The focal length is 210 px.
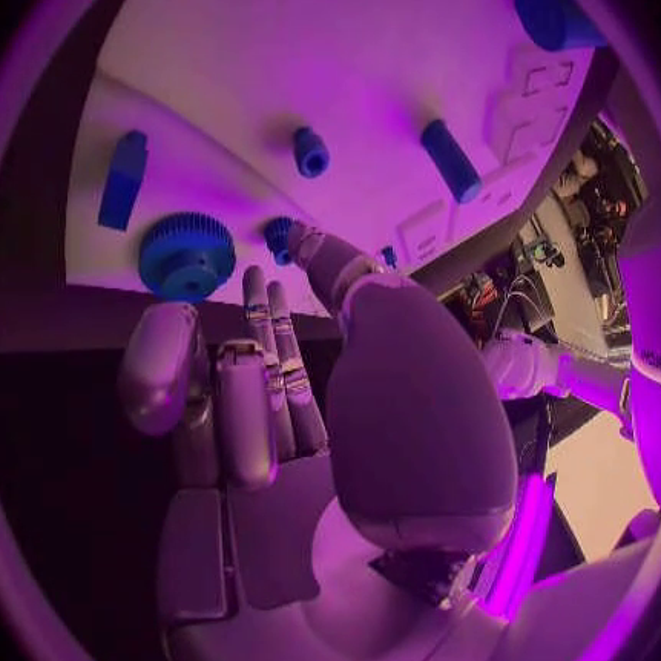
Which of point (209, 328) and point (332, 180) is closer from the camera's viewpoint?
point (332, 180)

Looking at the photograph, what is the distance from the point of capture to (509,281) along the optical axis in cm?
54.5

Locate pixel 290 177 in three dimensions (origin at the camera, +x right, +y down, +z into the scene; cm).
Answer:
(-2.1, -6.4, 9.6)

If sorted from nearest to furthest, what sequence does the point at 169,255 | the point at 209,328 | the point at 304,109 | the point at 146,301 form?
the point at 304,109, the point at 169,255, the point at 146,301, the point at 209,328

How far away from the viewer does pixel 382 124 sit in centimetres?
8.2

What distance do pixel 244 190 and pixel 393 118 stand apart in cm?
8.3

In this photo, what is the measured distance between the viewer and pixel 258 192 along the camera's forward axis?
0.10 metres

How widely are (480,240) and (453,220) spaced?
20.0cm

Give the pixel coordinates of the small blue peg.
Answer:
(282, 238)

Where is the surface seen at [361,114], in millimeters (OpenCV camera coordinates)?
(14, -79, 74)

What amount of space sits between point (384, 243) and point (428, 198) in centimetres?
5.8

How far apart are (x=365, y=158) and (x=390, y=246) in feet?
0.39

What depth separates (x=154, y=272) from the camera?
93 mm

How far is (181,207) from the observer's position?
0.09m

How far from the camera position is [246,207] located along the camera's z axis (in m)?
0.11

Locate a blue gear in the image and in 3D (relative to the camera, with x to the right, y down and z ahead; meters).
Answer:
(186, 252), at (-0.079, -0.035, 0.095)

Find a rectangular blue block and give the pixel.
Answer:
[121, 178]

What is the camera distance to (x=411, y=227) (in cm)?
19.3

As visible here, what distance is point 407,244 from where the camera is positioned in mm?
222

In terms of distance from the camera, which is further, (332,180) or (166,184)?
(332,180)
